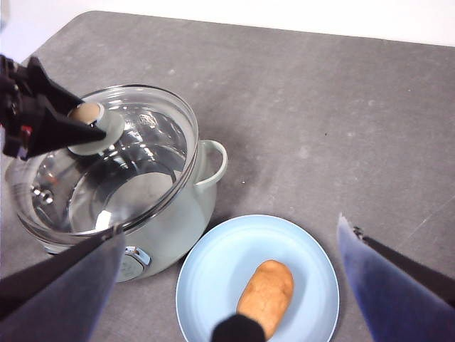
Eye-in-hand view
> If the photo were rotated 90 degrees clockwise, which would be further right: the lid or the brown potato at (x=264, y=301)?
the lid
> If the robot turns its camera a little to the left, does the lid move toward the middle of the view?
yes
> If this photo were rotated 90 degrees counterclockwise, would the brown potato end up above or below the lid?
above
